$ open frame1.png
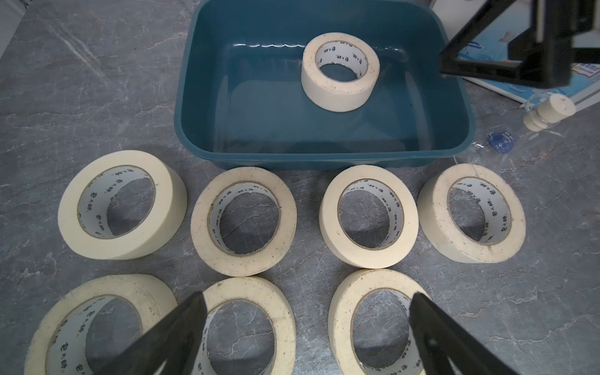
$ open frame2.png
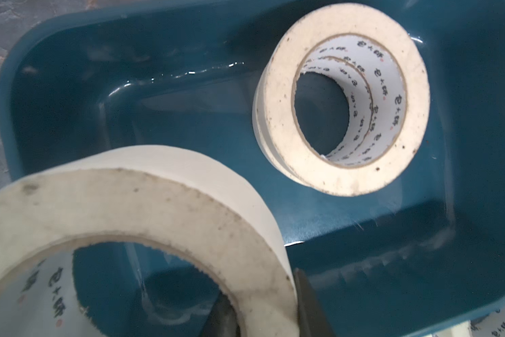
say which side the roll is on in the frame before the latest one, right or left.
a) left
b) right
b
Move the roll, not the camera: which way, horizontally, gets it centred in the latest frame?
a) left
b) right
a
